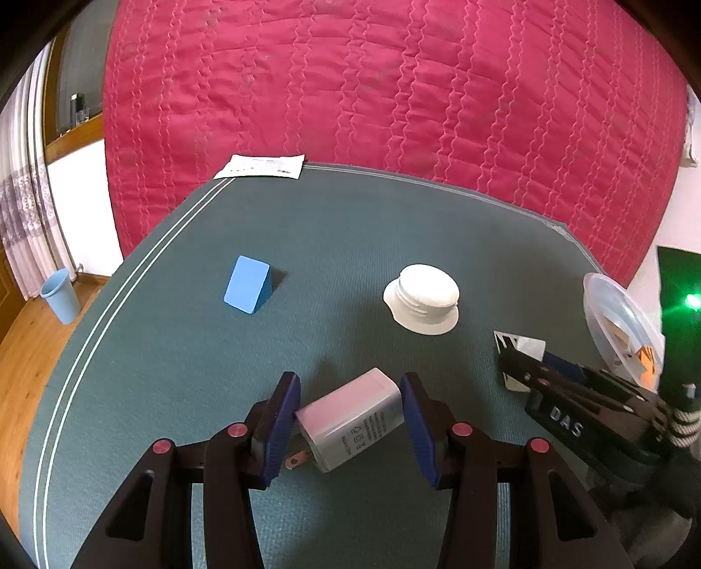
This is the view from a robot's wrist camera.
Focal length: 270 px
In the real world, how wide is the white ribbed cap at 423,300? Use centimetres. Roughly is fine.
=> about 6 cm
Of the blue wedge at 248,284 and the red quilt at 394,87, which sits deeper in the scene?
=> the red quilt
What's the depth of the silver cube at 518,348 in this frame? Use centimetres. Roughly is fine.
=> about 17 cm
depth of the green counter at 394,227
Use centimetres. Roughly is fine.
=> about 30 cm
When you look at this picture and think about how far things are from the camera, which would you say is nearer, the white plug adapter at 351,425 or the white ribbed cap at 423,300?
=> the white plug adapter
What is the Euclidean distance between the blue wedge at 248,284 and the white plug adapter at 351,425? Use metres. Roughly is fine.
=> about 0.13 m
